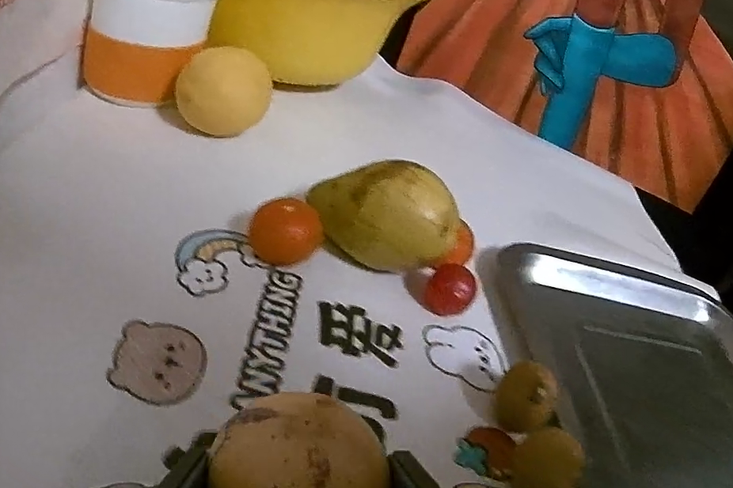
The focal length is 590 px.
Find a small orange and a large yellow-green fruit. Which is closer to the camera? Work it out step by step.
Small orange: pixel (286, 232), depth: about 25.1 cm
Large yellow-green fruit: pixel (299, 470), depth: about 12.5 cm
Comparison: 12.5 < 25.1
Closer: large yellow-green fruit
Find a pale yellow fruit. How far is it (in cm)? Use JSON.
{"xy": [224, 85], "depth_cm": 31.6}
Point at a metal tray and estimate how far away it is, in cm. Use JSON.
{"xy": [677, 410], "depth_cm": 26.3}
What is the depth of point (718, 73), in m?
0.697
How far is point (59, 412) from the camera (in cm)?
17.3
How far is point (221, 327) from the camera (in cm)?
22.4
